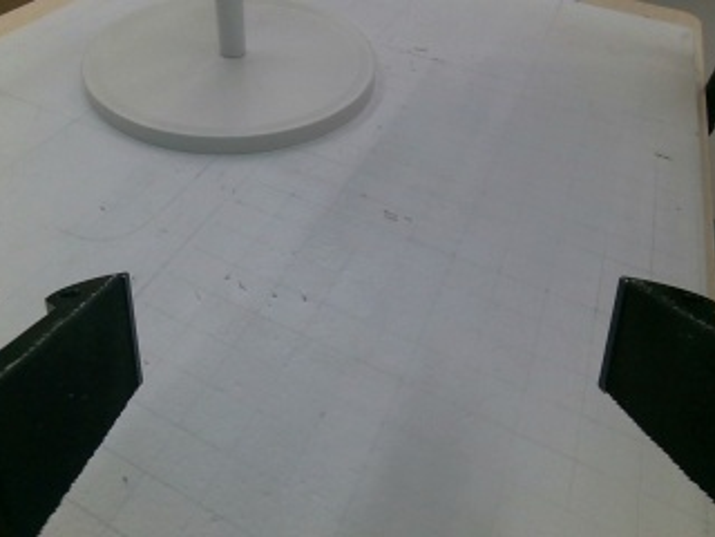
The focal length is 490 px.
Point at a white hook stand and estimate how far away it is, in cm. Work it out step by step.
Position in the image: (246, 97)
Edges: (83, 76), (374, 76)
Apparent span = 374 - 83 = 291 px
True span ≈ 20.1 cm
Distance = focal length × true span / apparent span = 490 × 20.1 / 291 = 33.8 cm
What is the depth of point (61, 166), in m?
0.284
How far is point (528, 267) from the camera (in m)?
0.252
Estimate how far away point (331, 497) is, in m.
0.175
